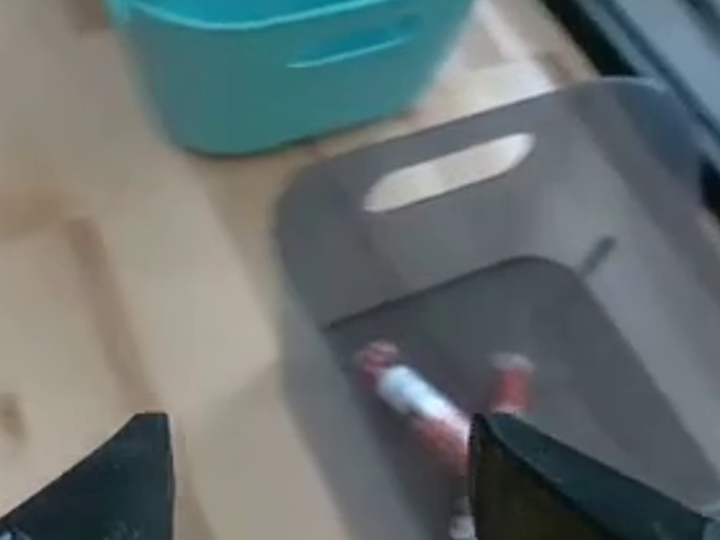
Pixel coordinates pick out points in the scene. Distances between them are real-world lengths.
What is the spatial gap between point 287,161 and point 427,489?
140 millimetres

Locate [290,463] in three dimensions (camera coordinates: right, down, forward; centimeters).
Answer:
(-2.3, 6.2, 26.8)

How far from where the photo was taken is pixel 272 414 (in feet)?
0.906

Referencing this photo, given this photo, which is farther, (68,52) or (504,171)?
(68,52)

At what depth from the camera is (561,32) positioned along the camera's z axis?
1.323ft

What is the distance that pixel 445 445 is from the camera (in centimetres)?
26.3

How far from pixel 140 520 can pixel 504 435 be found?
0.143 feet

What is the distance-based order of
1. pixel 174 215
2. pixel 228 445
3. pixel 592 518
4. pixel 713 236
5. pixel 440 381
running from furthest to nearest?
pixel 713 236 > pixel 174 215 > pixel 440 381 > pixel 228 445 > pixel 592 518

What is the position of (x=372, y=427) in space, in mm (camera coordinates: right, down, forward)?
(3, 52, 278)

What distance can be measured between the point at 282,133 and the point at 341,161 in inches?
3.61

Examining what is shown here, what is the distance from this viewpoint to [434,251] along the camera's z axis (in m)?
0.297

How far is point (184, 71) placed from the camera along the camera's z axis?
0.925 feet

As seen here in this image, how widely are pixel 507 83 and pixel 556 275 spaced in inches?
3.94

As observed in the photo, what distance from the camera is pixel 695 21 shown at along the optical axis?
6.012 ft

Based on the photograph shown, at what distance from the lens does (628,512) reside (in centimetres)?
8.0

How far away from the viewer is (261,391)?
0.280m

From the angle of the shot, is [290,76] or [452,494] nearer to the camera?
[452,494]
